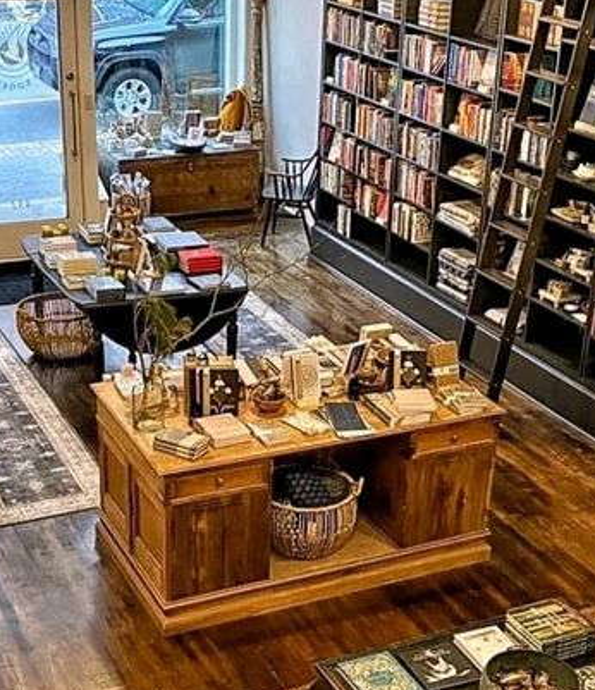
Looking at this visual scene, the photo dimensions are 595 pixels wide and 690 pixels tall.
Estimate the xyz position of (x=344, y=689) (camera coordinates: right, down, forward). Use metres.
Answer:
(0.15, 1.10, 4.08)

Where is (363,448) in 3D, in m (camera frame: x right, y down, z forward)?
(0.29, 0.46, 5.77)

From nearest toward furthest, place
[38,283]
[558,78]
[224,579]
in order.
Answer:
[224,579]
[558,78]
[38,283]

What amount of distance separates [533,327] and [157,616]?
3.24 meters

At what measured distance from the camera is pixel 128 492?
5.42 m

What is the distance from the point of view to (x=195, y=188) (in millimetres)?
10124

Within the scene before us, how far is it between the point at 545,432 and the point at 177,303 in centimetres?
211

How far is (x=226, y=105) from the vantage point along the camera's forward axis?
1048 cm

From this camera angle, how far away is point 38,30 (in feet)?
29.4

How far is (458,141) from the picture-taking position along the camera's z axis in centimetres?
806

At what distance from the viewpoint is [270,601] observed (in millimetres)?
5320

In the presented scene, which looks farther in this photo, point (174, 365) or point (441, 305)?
point (441, 305)

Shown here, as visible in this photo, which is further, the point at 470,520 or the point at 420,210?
the point at 420,210

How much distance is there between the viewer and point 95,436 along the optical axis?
679 cm

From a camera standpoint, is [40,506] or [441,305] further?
[441,305]

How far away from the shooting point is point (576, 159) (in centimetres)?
702

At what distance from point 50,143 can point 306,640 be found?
5169 mm

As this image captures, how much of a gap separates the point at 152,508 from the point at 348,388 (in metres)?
1.03

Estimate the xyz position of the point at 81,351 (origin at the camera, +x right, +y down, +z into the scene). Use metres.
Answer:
(-1.24, 0.04, 7.57)

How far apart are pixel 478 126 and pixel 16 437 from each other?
126 inches

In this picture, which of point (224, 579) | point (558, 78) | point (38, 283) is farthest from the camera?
point (38, 283)

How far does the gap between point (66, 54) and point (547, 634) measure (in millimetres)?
6071

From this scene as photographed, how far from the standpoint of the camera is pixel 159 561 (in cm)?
519
